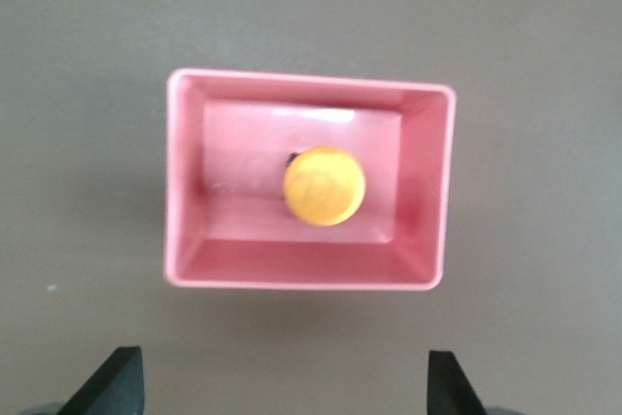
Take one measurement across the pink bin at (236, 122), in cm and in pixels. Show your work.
True span ≈ 14.8 cm
Opposite edges: (167, 177), (448, 184)
Span in the image = √((448 - 167)² + (184 - 177)²) = 281 px
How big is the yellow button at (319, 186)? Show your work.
True span ≈ 4.0 cm
Opposite edges: (284, 186), (365, 186)
Span in the image = 365 - 284 = 81 px
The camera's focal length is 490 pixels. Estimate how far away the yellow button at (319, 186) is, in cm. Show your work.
Depth = focal length × true span / span in the image = 490 × 4.0 / 81 = 24.2 cm
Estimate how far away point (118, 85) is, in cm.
29.8
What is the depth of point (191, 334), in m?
0.320
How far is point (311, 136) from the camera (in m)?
0.314
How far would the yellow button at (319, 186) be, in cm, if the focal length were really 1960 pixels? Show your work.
Depth = focal length × true span / span in the image = 1960 × 4.0 / 81 = 96.8 cm
